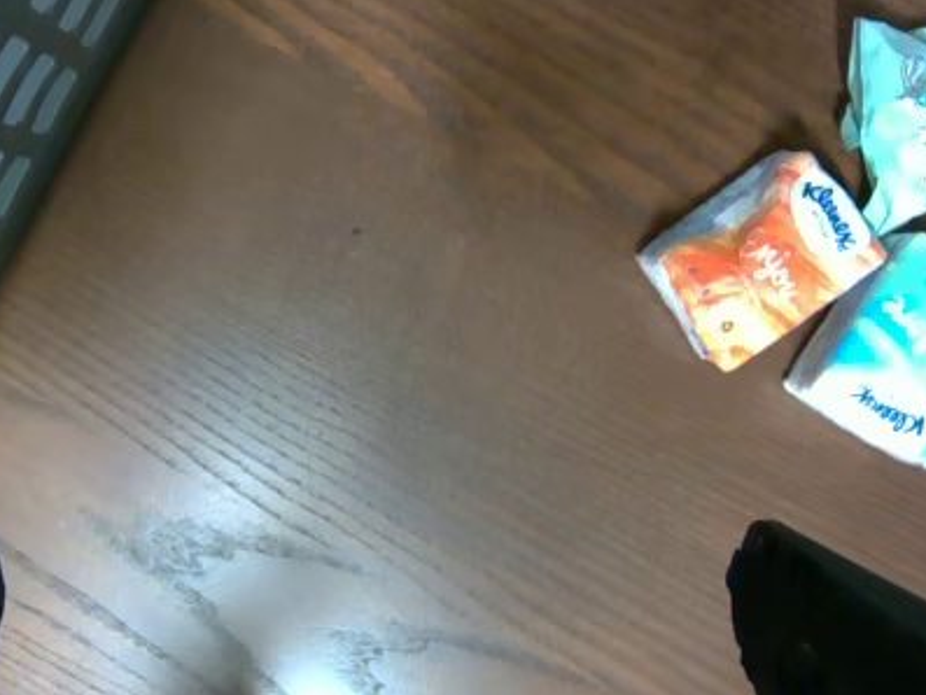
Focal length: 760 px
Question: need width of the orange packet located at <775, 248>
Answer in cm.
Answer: roughly 7.5 cm

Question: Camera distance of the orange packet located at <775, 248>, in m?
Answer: It's roughly 0.271 m from the lens.

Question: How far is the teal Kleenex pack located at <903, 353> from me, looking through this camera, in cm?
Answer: Roughly 27.2 cm from the viewpoint.

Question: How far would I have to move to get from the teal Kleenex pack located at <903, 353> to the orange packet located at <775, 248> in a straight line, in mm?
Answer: Close to 61 mm.

